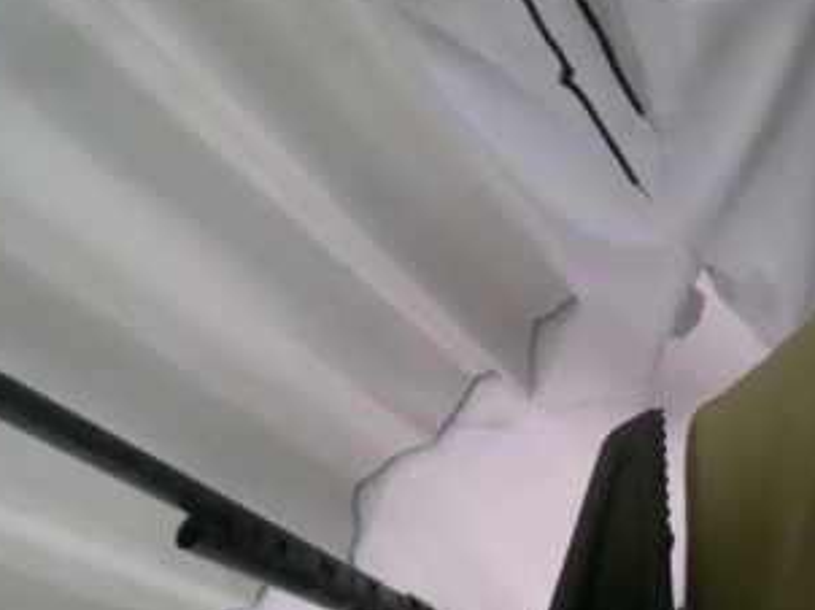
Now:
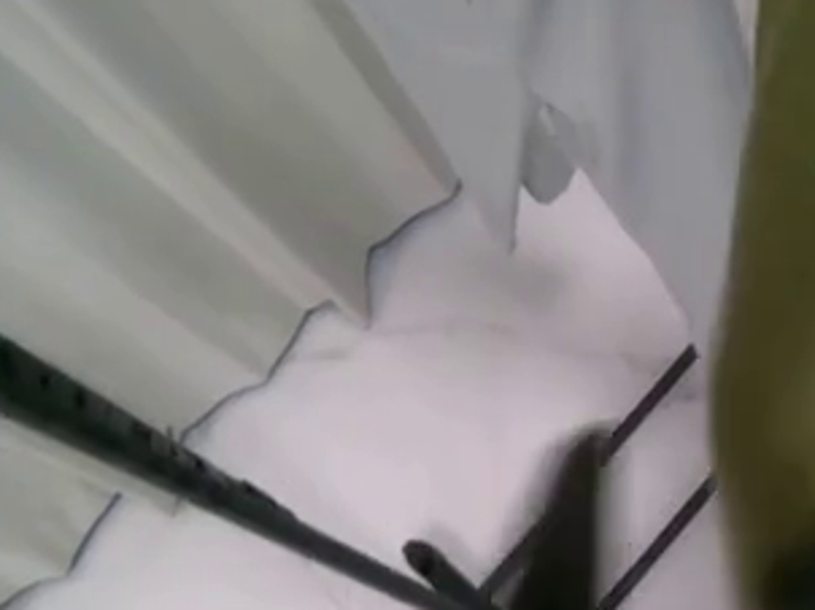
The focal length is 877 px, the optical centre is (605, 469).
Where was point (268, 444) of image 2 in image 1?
[433, 502]
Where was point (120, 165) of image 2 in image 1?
[322, 258]
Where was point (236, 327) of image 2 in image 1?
[412, 395]
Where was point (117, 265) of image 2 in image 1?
[314, 343]
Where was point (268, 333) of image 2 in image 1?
[438, 397]
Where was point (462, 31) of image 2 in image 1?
[630, 220]
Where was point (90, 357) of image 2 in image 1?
[285, 420]
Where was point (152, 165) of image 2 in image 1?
[349, 257]
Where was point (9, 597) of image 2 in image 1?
out of view
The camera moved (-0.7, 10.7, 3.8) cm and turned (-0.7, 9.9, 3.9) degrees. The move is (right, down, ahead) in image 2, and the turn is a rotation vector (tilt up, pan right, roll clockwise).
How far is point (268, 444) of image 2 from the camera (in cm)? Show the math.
Match in image 1: (433, 502)
Lens distortion: small
Without the rotation = (433, 502) rotated by (0.7, -9.9, -3.9) degrees = (271, 510)
Parallax in y = 510 - 444 = 66 px
Pixels from centre = 510 - 469 = 41 px
Depth = (focal length * move down - pixels from centre * move ahead) / parallax = (877 * 10.7 - 41 * 3.8) / 66 = (9383.9 - 155.8) / 66 = 9228.1 / 66 = 139.8 cm
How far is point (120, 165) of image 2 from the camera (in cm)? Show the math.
Match in image 1: (322, 258)
Lens distortion: small
Without the rotation = (322, 258) rotated by (0.7, -9.9, -3.9) degrees = (126, 257)
Parallax in y = 257 - 165 = 92 px
Pixels from centre = 257 - 469 = -212 px
Depth = (focal length * move down - pixels from centre * move ahead) / parallax = (877 * 10.7 - (-212) * 3.8) / 92 = (9383.9 - (-805.6)) / 92 = 10189.5 / 92 = 110.8 cm
